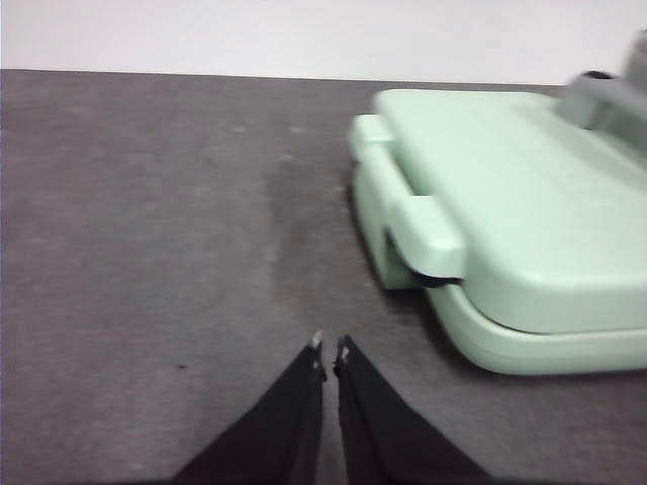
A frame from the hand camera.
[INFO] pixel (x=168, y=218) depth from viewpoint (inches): 14
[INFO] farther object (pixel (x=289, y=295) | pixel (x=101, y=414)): pixel (x=289, y=295)
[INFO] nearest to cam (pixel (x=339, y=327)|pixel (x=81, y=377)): pixel (x=81, y=377)
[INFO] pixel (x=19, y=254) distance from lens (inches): 12
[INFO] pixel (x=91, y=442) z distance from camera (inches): 8
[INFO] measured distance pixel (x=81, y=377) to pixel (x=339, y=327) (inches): 6
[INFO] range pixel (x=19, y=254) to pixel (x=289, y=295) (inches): 7
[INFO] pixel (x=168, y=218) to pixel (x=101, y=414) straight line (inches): 7
